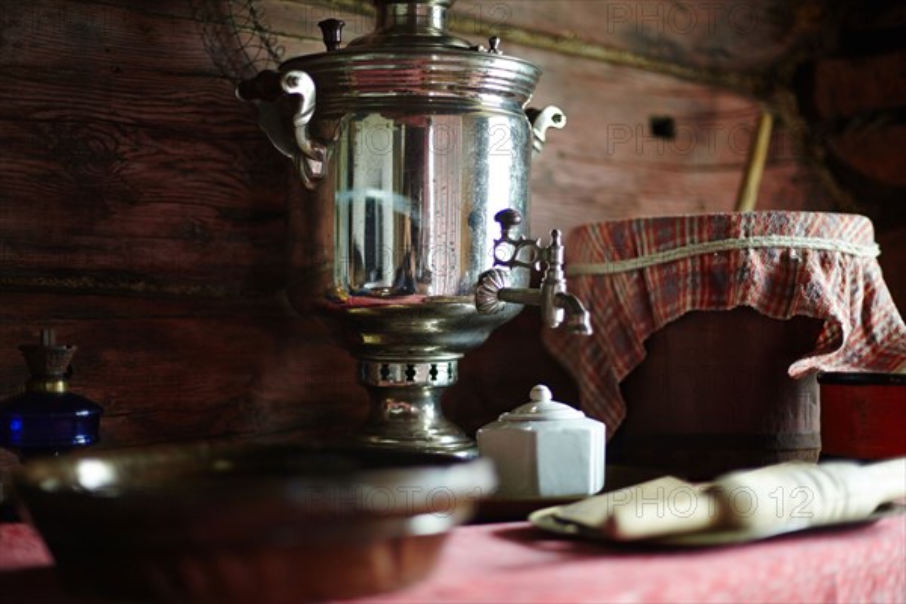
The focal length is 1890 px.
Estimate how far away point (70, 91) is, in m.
1.719
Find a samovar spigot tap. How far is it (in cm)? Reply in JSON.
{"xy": [530, 260], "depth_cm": 179.9}
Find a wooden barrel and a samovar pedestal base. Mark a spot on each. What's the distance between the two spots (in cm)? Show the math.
Wooden barrel: pixel (721, 396), depth ≈ 180.2 cm
Samovar pedestal base: pixel (411, 408), depth ≈ 175.6 cm
Offset across the image ≈ 29.4 cm
Depth offset = 180.2 - 175.6 = 4.6 cm
Total distance = √(offset across the image² + depth offset²) = √(29.4² + 4.6²) = 29.8 cm
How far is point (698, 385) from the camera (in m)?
1.811
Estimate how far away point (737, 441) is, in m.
1.795
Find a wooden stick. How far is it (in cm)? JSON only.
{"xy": [755, 163], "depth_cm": 217.2}
